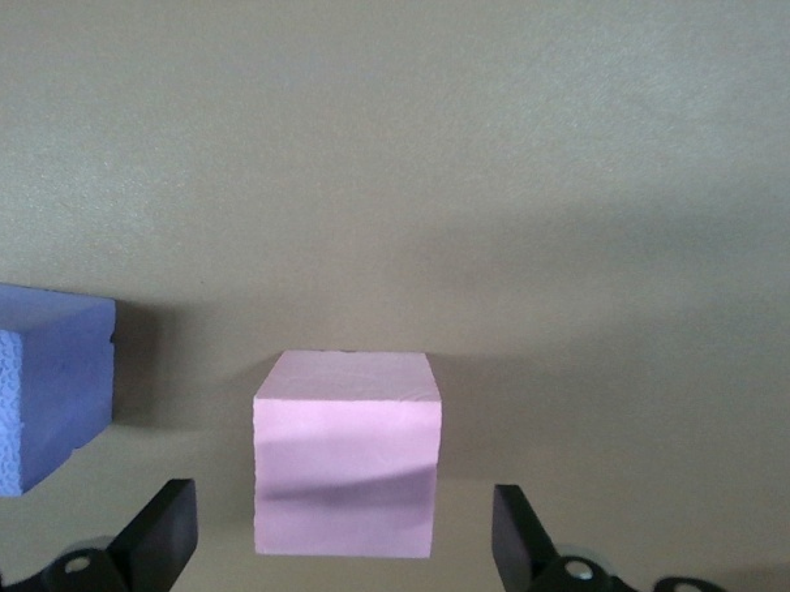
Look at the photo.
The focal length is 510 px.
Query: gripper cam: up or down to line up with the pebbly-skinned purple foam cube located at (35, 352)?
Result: up
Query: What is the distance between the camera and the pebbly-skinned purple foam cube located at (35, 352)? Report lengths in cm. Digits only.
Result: 16.8
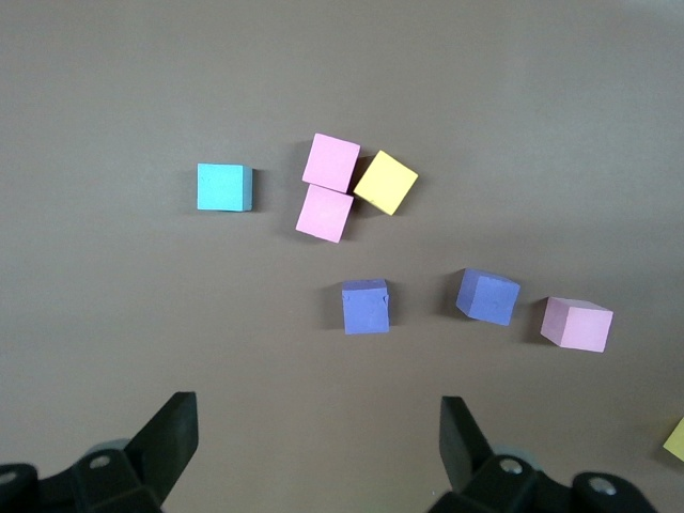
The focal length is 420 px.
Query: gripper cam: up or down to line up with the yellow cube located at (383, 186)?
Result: up
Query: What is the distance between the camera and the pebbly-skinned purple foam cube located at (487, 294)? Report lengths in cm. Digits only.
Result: 55.9
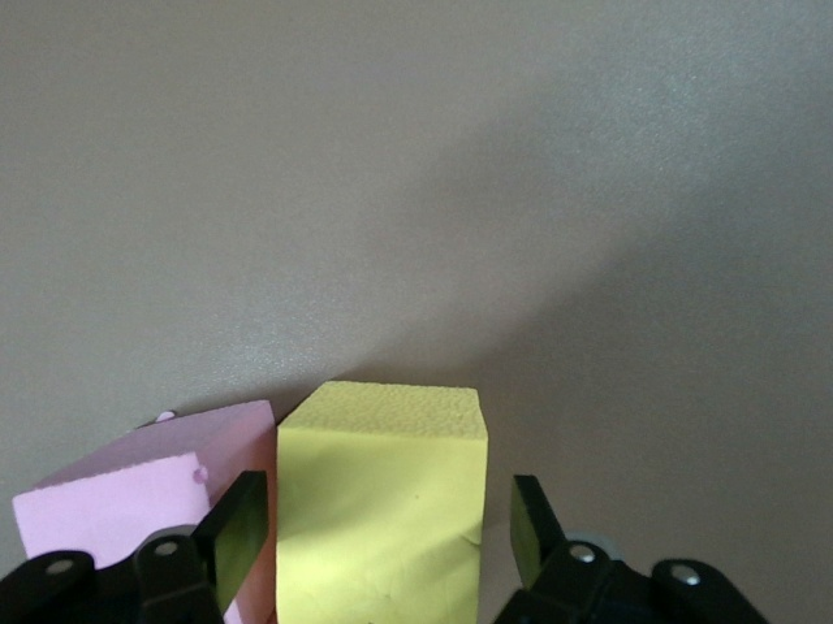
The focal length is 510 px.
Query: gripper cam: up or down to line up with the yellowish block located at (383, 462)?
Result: up
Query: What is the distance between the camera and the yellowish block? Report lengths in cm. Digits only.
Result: 14.2
